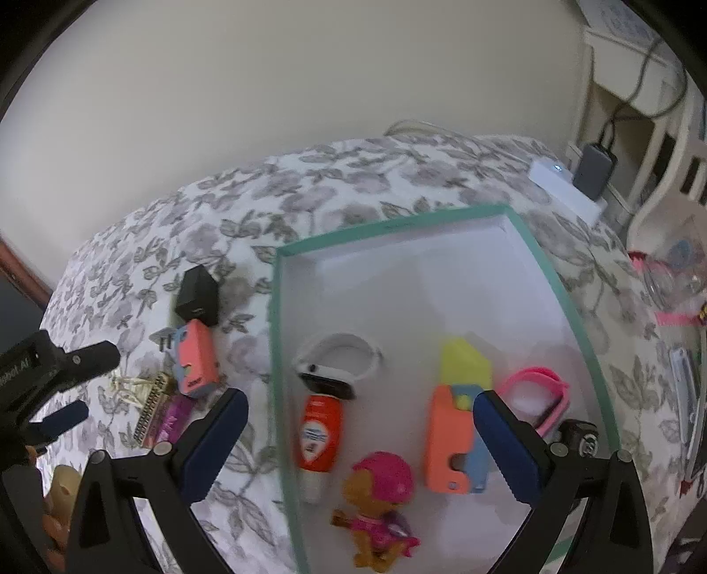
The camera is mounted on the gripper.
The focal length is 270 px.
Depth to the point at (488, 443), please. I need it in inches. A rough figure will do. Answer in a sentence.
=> From the lens, the point at (488, 443) is about 3 in away.
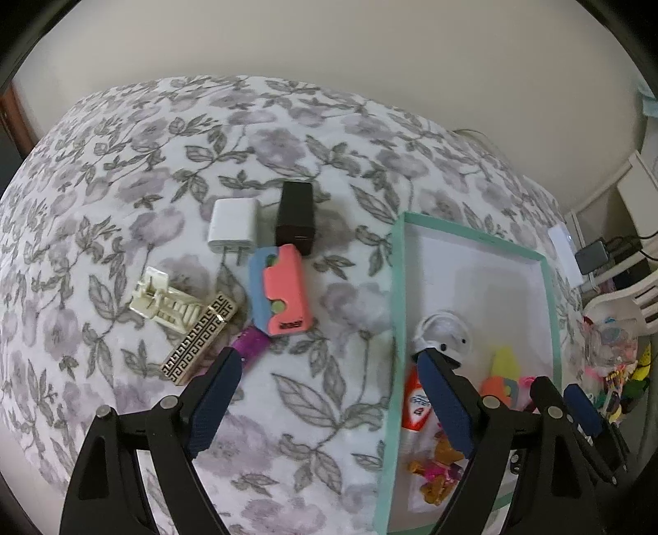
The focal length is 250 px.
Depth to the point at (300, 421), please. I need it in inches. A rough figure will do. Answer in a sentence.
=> From the lens, the point at (300, 421) is about 7 in away.
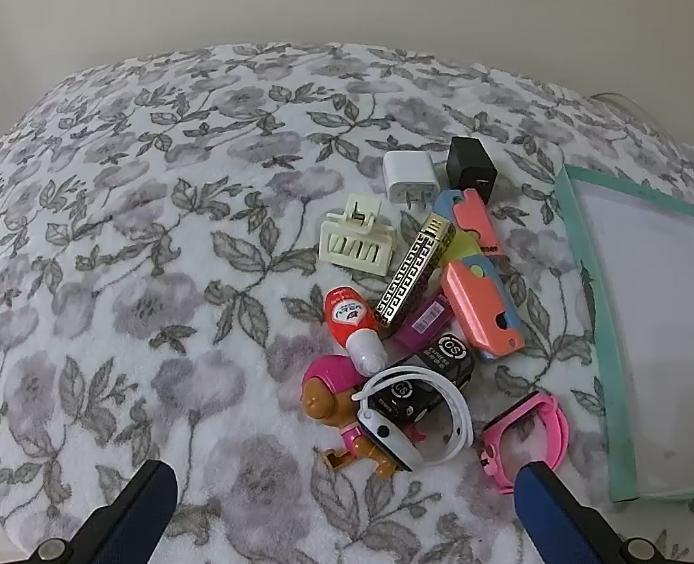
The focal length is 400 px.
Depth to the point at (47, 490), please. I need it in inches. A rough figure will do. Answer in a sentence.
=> From the lens, the point at (47, 490) is about 7 in away.
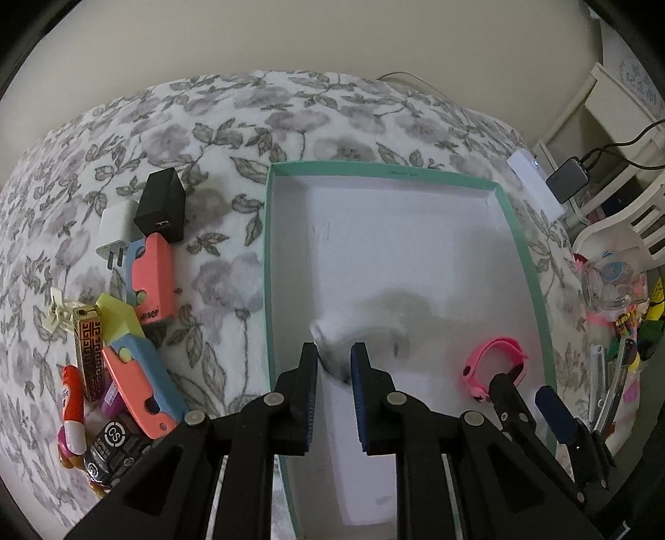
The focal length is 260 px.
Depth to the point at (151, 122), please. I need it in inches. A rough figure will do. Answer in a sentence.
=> From the lens, the point at (151, 122) is about 9 in away.
